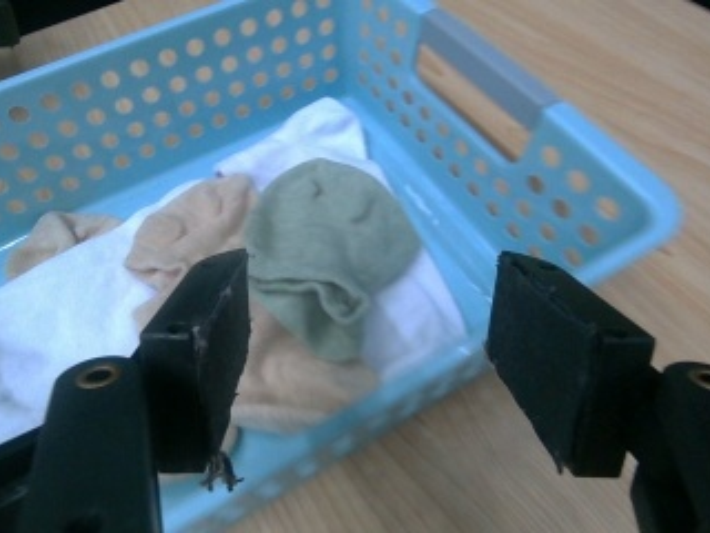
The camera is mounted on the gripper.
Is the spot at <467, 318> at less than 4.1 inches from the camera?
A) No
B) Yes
A) No
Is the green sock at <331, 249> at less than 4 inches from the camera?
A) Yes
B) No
B) No
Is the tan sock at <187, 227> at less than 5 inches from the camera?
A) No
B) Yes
A) No
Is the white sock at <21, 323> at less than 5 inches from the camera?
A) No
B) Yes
A) No
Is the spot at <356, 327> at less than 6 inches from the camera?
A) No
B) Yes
A) No
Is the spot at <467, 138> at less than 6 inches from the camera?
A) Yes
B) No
B) No
